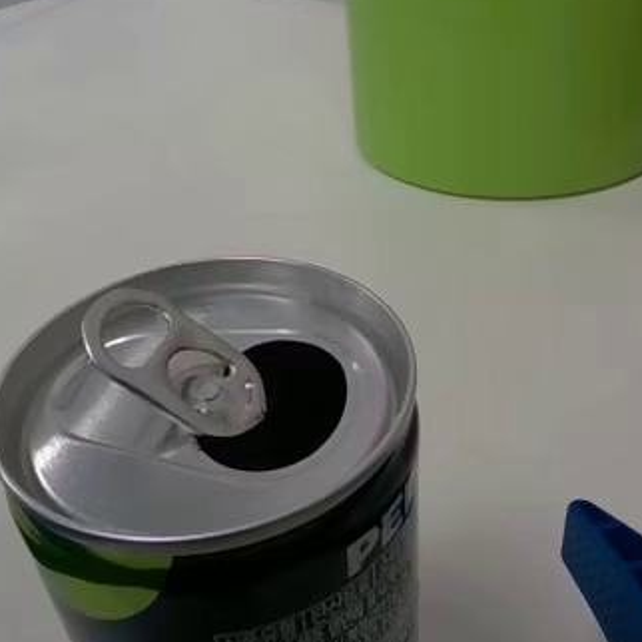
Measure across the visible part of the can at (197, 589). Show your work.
Actual span: about 4.7 cm
Opposite edges: (48, 589), (415, 589)
Span in the image = 415 - 48 = 367 px
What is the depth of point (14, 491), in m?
0.084
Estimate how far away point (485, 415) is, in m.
0.232
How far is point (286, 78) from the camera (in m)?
0.495
